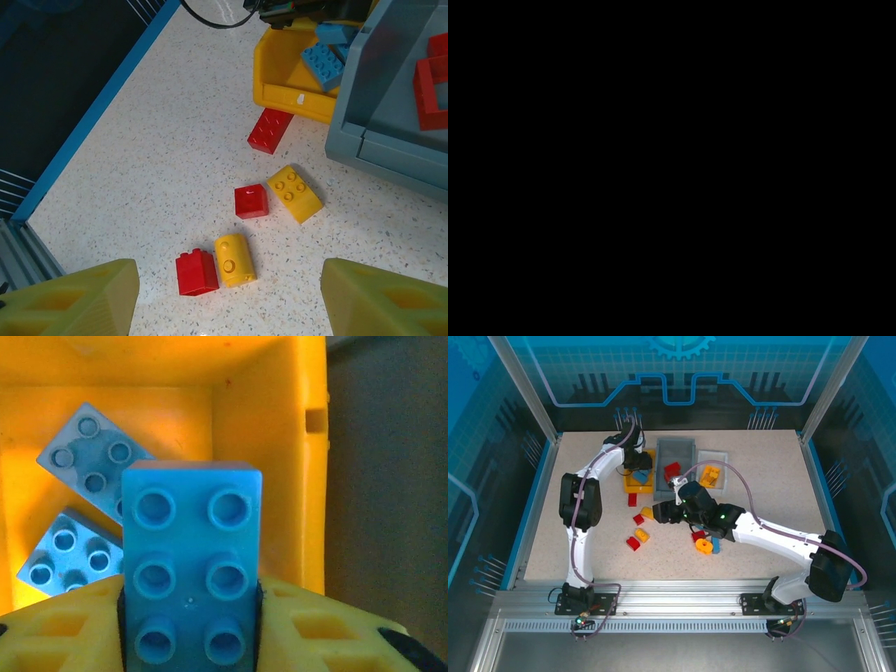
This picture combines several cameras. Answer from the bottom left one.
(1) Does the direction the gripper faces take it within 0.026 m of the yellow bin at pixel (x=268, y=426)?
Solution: no
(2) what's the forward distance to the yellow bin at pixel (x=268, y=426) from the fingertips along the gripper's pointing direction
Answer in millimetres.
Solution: 34 mm
